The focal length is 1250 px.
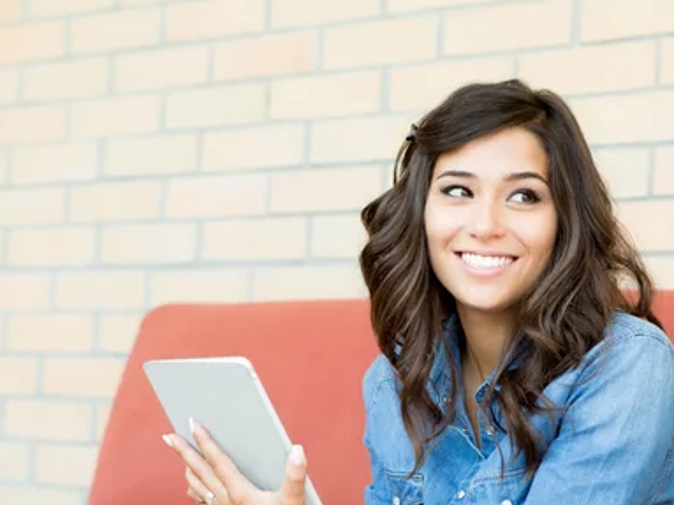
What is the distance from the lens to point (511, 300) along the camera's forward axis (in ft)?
5.01

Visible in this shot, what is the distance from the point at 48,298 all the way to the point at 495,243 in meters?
1.63

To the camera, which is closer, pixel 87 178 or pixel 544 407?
pixel 544 407

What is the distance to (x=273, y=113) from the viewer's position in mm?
2605

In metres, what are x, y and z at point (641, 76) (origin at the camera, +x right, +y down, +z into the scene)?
(0.52, -0.30, 2.15)

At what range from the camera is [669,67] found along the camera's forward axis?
6.96 ft

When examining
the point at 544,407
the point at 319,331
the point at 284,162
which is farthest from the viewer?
the point at 284,162

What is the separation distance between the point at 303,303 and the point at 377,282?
1.61ft

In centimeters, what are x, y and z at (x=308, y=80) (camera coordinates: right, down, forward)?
(-6, -35, 256)

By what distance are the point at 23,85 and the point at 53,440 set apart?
32.8 inches

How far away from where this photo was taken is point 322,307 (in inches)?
83.6

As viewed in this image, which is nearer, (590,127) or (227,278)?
(590,127)

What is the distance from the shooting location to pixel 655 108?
7.00 feet

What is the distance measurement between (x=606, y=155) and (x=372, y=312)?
0.67 m

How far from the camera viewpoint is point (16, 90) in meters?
2.99

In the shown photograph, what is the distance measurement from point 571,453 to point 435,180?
15.7 inches

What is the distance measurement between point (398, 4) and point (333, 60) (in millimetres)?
178

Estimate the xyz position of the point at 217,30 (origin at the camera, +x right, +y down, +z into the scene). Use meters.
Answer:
(-0.25, -0.47, 2.69)

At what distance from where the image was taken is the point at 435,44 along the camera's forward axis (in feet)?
7.87

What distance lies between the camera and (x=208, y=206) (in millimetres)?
2672

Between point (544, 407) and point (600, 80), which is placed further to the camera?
point (600, 80)

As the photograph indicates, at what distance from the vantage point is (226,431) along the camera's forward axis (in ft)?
4.61

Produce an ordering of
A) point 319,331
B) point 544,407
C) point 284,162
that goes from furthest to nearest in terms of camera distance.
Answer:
point 284,162
point 319,331
point 544,407
